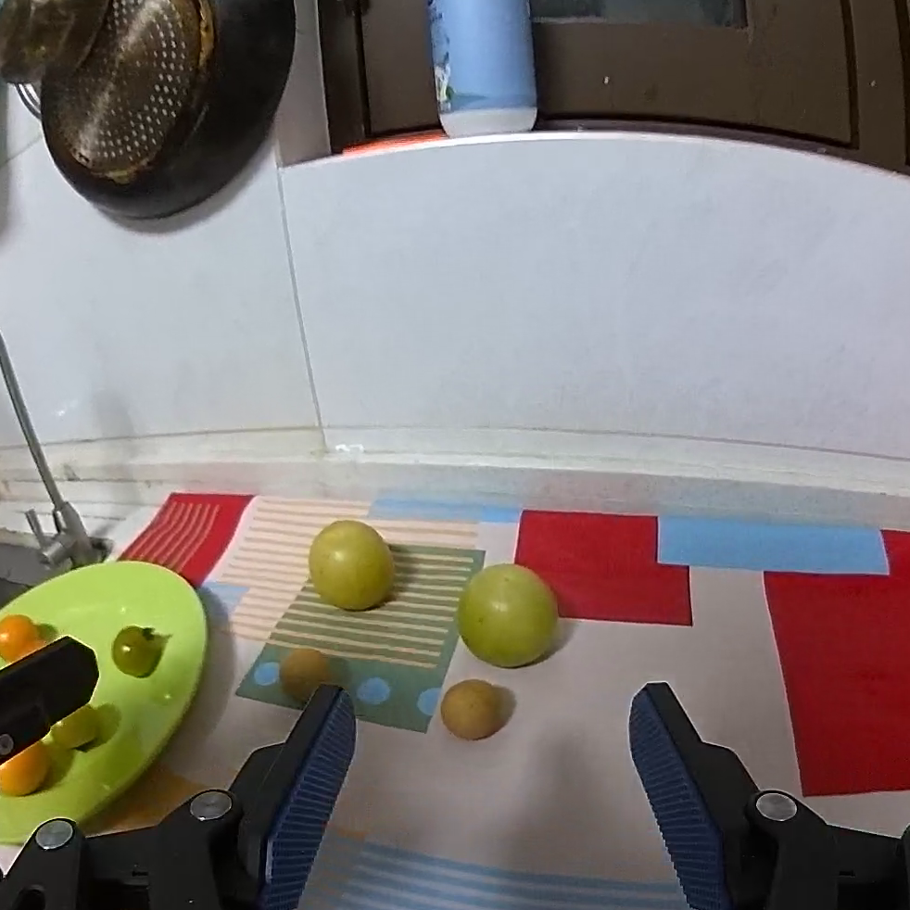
Tap the green tomato at (507, 606) on its side farthest from the orange at (32, 765). Does it scoot left or right as the camera sees it?
Answer:
Left
Suppose a calibration error shifted a marker from the green tomato at (507, 606) to the orange at (32, 765). In which direction is the shift, left or right?
Answer:
Left
Suppose a lens blur is added that grows stronger with distance from the camera. Which of the chrome tap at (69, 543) or the orange at (32, 765) would be less blurred?
Answer:
The orange
Would `dist(the orange at (32, 765)) > dist(the chrome tap)` evaluate to true, with dist measured from the camera?
Answer:
No
